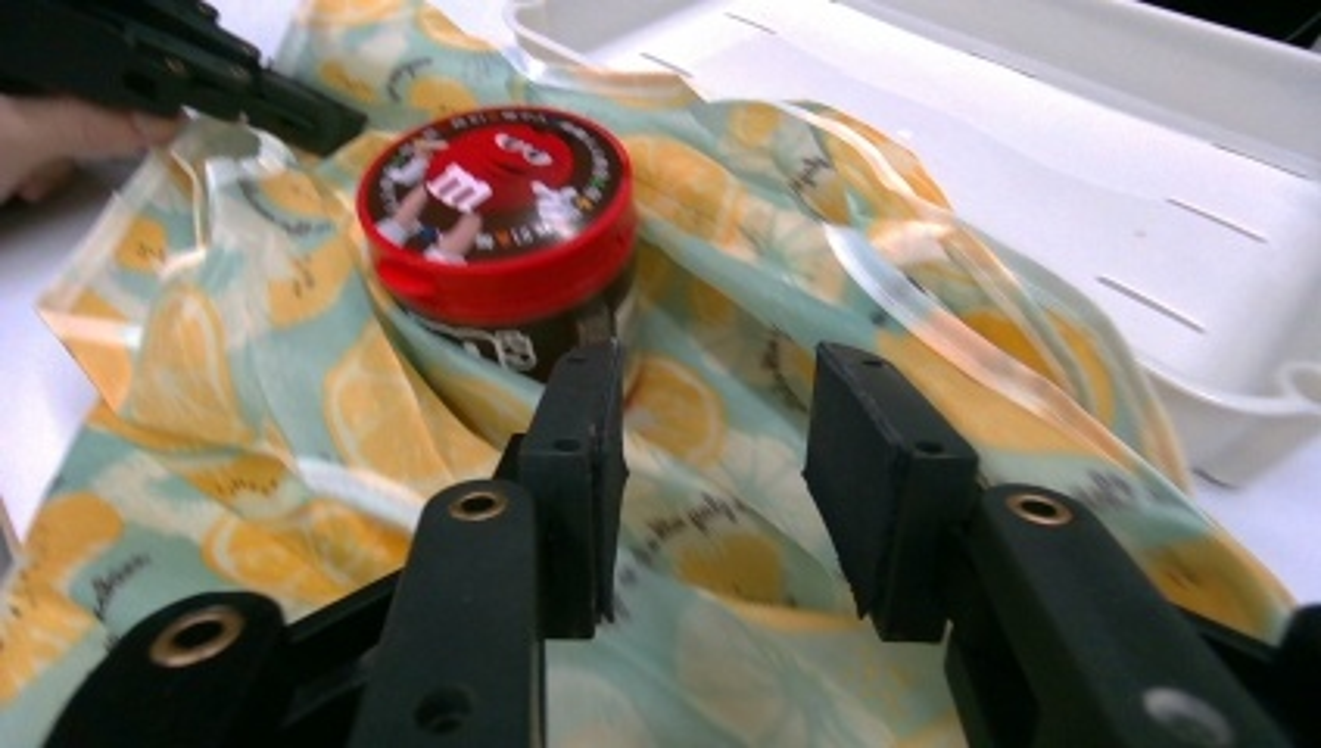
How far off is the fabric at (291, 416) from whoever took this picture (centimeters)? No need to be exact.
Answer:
17 centimeters or so.
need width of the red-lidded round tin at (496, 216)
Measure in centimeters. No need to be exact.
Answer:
Approximately 6 centimeters.
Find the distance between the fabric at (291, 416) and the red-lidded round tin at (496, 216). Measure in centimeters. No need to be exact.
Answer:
Straight line: 8 centimeters.
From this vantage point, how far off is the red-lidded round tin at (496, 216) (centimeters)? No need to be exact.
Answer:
Close to 15 centimeters.
